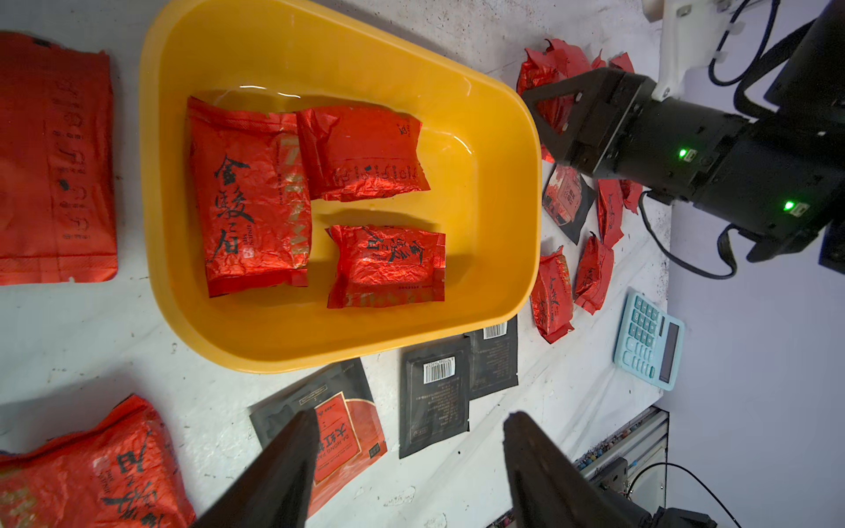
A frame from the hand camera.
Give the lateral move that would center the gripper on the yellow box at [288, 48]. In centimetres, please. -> 6.7 cm left, approximately.
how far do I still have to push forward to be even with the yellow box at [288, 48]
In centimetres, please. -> That'd be 12.7 cm.
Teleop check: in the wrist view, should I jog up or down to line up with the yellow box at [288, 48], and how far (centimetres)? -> 11.1 cm up relative to the gripper axis.
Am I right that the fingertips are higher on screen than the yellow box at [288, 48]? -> No.
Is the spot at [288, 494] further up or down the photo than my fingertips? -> The spot at [288, 494] is further down in the photo.
